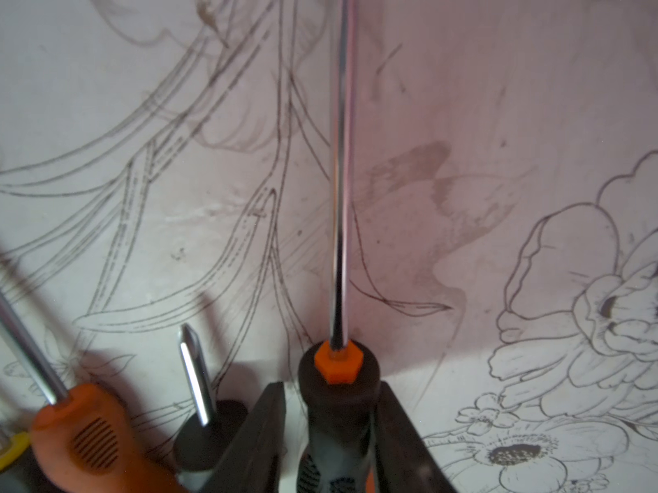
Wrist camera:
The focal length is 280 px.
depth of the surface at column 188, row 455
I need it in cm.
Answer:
8.8 centimetres
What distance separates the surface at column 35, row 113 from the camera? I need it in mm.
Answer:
65 millimetres
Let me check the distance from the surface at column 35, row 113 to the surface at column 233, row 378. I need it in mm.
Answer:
91 millimetres
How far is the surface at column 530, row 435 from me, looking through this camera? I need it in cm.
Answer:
12.2 centimetres
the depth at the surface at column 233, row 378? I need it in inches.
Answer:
4.0 inches
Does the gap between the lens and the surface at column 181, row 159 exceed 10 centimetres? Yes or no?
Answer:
no
